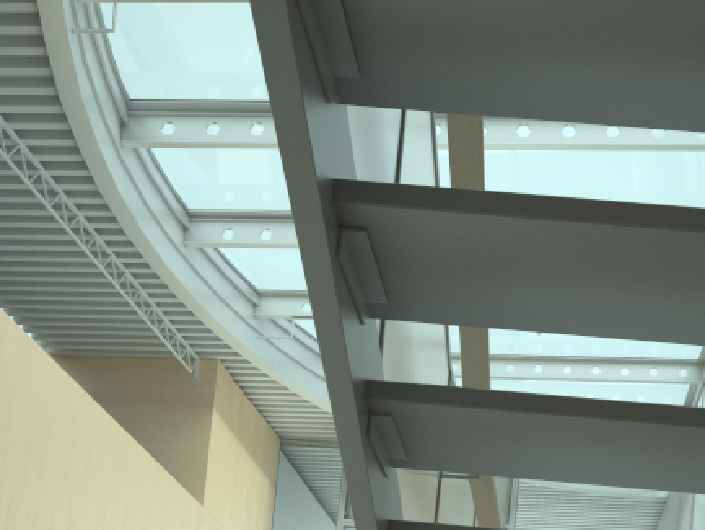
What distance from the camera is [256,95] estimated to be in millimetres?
10354

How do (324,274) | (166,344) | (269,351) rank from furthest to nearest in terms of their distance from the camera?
(269,351) > (166,344) > (324,274)

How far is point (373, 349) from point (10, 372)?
6.72m

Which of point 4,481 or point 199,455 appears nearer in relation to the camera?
point 4,481

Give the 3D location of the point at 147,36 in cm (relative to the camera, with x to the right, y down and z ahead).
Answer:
(-122, -127, 978)

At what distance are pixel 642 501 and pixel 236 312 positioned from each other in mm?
5475

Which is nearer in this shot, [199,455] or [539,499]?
[199,455]

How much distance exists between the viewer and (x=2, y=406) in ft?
29.9

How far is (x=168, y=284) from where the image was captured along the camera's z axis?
1210 centimetres

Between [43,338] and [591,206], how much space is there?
12.0m

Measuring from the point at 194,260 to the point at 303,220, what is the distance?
33.1ft

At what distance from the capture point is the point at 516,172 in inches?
437

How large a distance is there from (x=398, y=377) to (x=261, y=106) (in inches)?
283

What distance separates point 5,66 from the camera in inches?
362

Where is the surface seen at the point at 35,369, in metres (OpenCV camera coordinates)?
(-2.06, 0.68, 9.64)

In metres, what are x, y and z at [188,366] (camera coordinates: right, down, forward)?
(-1.58, 0.95, 14.11)

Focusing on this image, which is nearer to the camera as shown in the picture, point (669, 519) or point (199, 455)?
point (199, 455)

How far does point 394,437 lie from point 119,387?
11.4m

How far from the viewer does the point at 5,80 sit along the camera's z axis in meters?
9.42

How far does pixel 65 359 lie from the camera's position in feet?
46.9

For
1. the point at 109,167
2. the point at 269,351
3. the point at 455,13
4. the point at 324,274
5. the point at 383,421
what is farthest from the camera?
the point at 269,351

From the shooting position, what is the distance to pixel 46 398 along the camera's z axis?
386 inches

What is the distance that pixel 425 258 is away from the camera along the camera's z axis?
2565 millimetres
